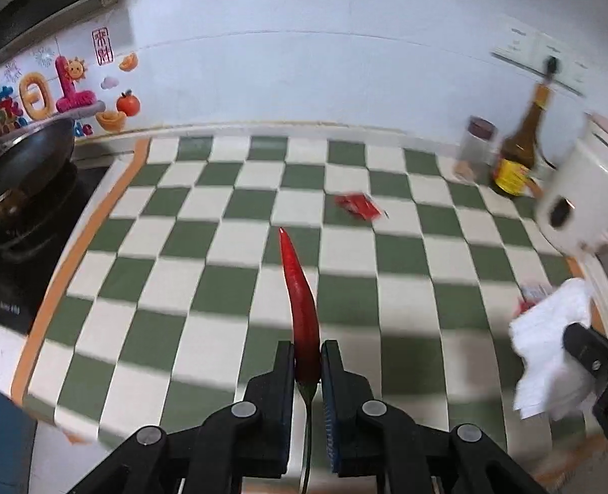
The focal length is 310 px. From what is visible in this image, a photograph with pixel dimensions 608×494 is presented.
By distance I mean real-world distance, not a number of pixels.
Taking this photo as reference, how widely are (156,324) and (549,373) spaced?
43.3 centimetres

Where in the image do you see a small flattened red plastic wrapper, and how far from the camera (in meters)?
[357,206], 0.468 meters

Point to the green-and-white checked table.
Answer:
(212, 289)

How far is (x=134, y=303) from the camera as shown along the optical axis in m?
0.35

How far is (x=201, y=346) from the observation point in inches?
12.41

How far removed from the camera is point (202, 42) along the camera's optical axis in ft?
1.47

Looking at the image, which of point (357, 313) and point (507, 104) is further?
point (507, 104)

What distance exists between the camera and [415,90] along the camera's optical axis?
1.646 ft

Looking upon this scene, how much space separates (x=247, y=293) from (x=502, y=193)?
0.52 metres

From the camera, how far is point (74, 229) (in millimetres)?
426

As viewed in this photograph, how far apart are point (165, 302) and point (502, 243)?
0.51 metres

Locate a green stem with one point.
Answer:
(308, 427)

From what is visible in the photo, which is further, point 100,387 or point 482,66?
point 482,66

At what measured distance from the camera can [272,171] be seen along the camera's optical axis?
52.8 cm

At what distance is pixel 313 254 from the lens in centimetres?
40.7

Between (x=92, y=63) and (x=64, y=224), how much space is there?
34.5 centimetres

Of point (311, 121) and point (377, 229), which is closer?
point (377, 229)

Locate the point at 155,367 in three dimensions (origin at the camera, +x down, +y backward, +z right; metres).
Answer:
(0.131, -0.294, -0.167)

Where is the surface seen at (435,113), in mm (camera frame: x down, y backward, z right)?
(-270, -531, 258)

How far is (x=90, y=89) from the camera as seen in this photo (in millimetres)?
489
